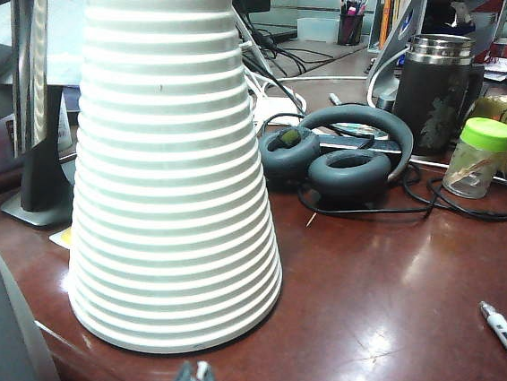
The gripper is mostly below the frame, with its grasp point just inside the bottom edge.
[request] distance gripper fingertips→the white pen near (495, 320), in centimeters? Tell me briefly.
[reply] 28.0 centimeters from the fingertips.
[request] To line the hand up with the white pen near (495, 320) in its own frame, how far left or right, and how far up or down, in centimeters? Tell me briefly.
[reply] It's 19.5 centimeters right and 12.7 centimeters down.
